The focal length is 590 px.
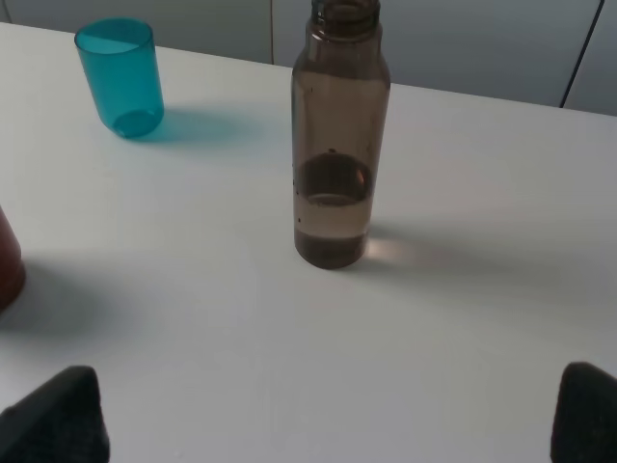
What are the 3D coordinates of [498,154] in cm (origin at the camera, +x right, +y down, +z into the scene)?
(18.8, -7.8, 59.0)

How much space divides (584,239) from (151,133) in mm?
416

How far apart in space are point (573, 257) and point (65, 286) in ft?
1.348

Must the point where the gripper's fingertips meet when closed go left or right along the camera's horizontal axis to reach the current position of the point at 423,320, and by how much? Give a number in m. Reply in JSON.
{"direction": "right", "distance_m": 0.083}

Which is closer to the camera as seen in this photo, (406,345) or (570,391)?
(570,391)

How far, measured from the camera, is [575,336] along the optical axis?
0.442 metres

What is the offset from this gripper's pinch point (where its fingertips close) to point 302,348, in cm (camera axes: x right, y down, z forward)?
(-0.9, 5.4, 30.3)

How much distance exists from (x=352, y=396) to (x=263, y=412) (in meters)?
0.061

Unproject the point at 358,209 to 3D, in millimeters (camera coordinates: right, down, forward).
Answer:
(35, -17, 430)

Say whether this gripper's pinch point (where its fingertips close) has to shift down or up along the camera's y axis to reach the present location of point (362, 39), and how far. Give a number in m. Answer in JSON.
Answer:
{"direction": "up", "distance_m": 0.139}

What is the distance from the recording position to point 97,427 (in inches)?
4.94

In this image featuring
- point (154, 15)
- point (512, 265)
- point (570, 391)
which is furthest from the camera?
point (154, 15)

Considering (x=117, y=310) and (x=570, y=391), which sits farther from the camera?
(x=117, y=310)

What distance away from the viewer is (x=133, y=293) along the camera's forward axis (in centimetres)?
45.1

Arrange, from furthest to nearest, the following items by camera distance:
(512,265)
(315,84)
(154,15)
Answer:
(154,15), (512,265), (315,84)

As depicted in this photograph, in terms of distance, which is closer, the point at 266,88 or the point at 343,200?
the point at 343,200

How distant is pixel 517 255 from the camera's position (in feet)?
1.625

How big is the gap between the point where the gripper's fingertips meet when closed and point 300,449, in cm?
27.6

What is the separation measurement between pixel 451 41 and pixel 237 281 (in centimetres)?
48.8

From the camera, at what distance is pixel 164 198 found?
52.5cm

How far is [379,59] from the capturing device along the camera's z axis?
350 millimetres

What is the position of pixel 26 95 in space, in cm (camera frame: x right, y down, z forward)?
(-29.6, -14.4, 61.9)

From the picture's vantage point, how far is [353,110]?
358 millimetres

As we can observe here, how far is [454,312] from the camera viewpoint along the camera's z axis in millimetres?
451

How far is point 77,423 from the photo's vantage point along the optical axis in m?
0.114

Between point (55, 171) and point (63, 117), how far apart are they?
0.274 feet

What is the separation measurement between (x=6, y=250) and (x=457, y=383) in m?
0.328
